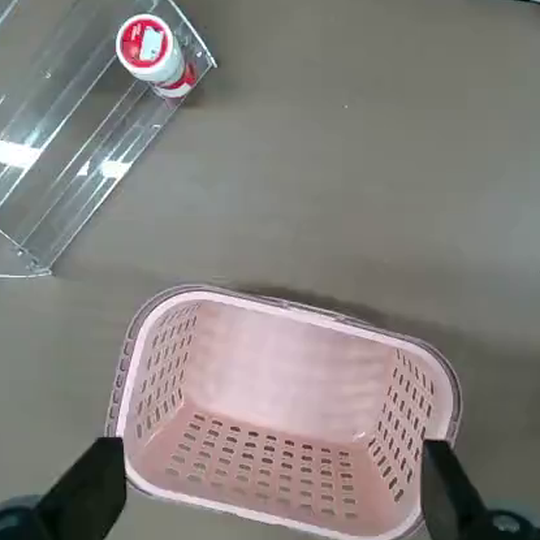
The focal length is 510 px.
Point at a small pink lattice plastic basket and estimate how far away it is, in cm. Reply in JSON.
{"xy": [262, 409], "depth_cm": 61.0}
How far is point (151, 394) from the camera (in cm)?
49.5
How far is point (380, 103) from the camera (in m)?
0.583
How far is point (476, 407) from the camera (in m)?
0.621
